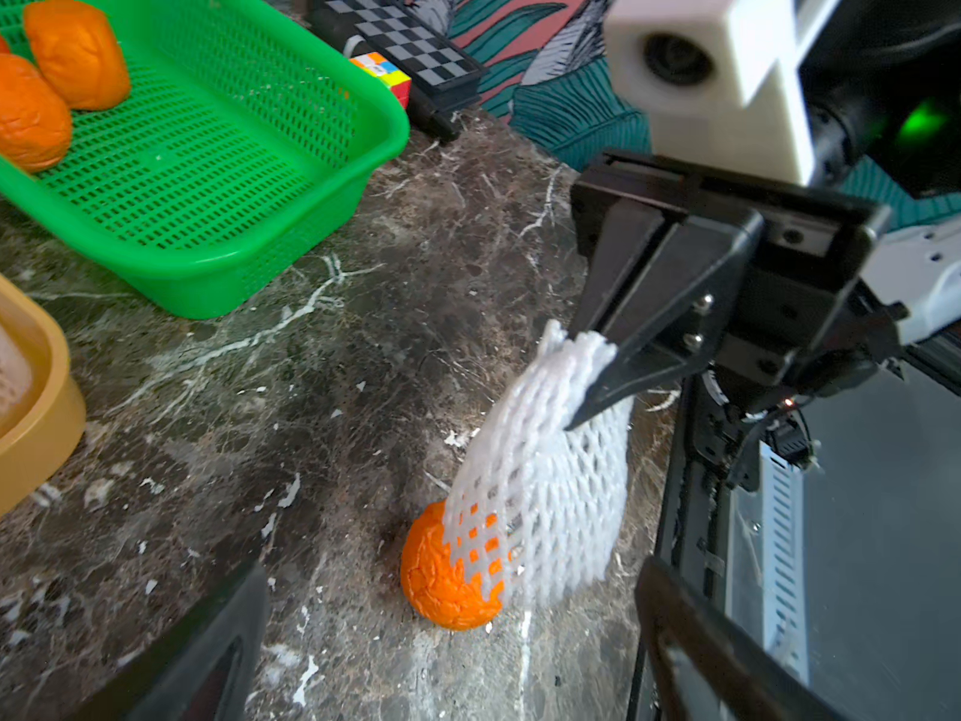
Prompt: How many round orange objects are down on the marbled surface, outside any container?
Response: Just one.

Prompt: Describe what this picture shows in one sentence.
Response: A robot gripper holds a white mesh net beside an orange fruit-like object on a dark marbled surface, with a green basket and a yellow container nearby.

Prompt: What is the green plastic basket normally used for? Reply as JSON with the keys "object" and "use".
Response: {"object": "green plastic basket", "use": "holding and carrying items such as fruit or vegetables"}

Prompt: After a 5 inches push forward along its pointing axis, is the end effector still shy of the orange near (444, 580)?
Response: No.

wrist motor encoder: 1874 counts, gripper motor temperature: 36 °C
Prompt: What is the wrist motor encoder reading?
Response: The wrist motor encoder reads 1874 counts.

